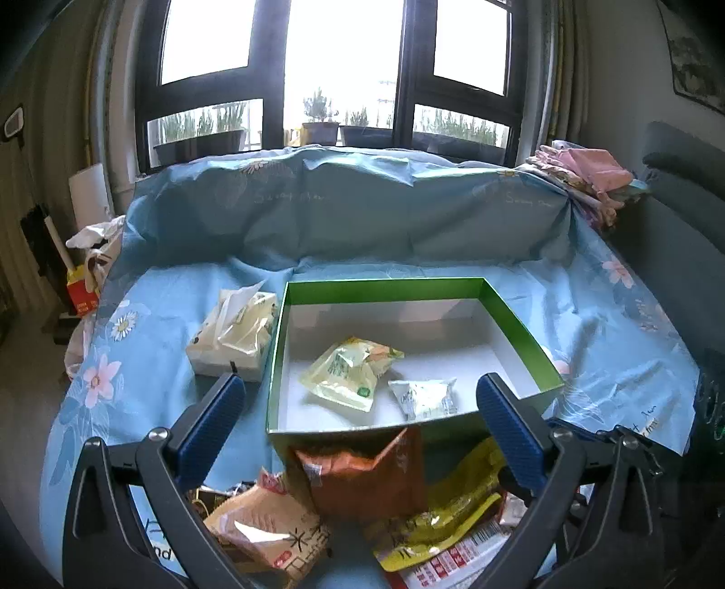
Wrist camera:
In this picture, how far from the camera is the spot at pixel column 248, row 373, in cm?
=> I'd say 27.5cm.
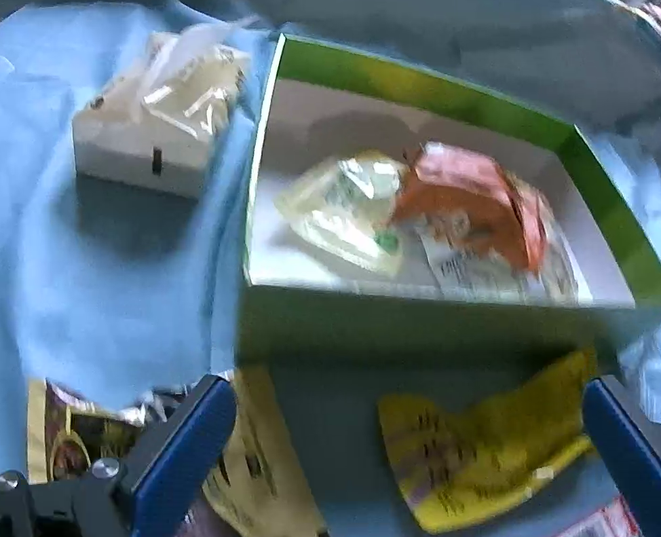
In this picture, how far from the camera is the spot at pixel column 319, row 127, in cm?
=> I'd say 30.9cm.
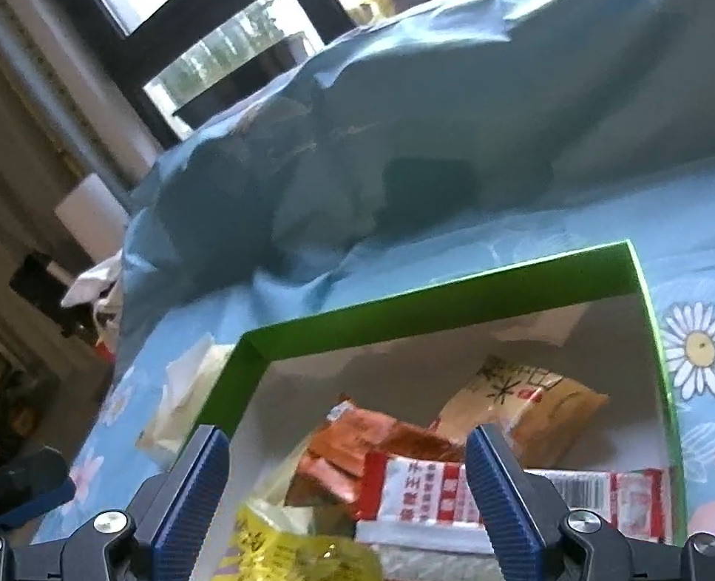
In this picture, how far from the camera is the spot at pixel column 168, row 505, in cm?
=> I'd say 7.8cm.
